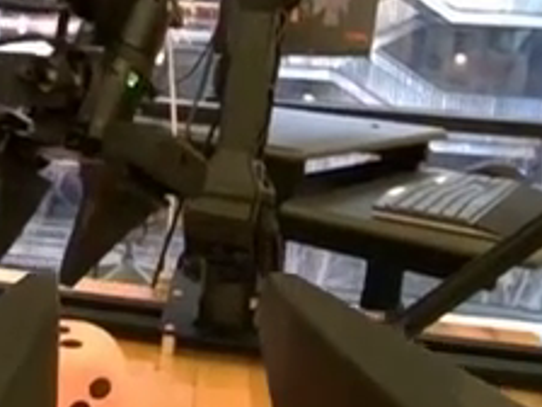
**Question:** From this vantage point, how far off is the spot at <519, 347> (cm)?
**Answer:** 78.3

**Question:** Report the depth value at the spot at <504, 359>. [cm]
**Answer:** 75.9

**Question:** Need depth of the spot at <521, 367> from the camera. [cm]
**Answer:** 75.2

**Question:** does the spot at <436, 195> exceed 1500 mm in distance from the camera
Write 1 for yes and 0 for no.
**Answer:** 0

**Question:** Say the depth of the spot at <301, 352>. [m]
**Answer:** 0.094

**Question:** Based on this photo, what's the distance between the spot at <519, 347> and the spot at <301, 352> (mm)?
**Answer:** 730

